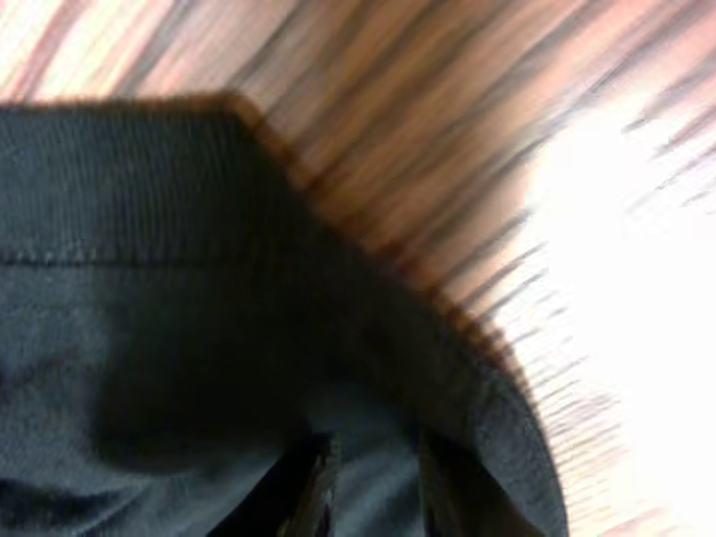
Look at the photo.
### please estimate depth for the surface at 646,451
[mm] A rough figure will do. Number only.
97

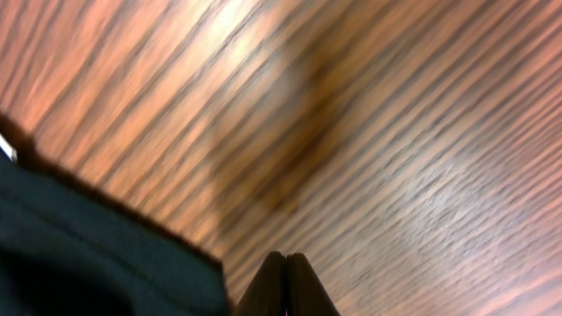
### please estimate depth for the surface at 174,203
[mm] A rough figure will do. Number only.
114

